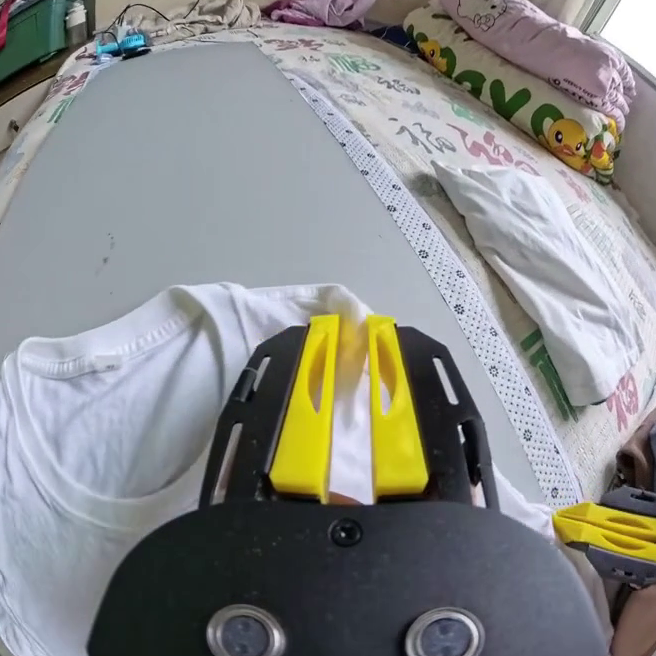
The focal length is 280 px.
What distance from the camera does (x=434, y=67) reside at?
0.788m

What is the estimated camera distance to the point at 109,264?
0.685ft

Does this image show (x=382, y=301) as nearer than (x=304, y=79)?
Yes

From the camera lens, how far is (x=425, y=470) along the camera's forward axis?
0.062 metres

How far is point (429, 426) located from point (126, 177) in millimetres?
384

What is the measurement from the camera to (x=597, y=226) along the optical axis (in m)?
0.460

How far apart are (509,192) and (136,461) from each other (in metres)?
0.508

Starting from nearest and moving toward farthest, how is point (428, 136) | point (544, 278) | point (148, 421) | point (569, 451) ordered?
point (148, 421) < point (569, 451) < point (544, 278) < point (428, 136)

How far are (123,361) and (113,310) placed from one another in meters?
0.050

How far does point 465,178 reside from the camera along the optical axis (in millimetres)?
305

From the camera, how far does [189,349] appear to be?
0.188m

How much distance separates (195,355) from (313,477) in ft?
0.500

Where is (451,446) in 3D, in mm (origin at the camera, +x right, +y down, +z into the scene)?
(32, 32, 66)

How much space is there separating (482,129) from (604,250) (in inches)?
16.69

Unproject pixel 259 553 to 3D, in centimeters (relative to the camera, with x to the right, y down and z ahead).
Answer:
(-1.4, 4.4, 4.4)

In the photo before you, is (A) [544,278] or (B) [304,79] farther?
(B) [304,79]

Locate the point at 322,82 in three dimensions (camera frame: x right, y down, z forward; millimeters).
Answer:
(-26, -546, 481)

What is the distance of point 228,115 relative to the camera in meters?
0.338

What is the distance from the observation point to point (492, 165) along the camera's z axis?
42.9cm

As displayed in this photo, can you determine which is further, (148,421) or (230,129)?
(230,129)

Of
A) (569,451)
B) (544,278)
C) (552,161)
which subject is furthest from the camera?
(552,161)

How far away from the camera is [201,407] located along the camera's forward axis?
0.175 m

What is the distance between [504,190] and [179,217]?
0.414 metres
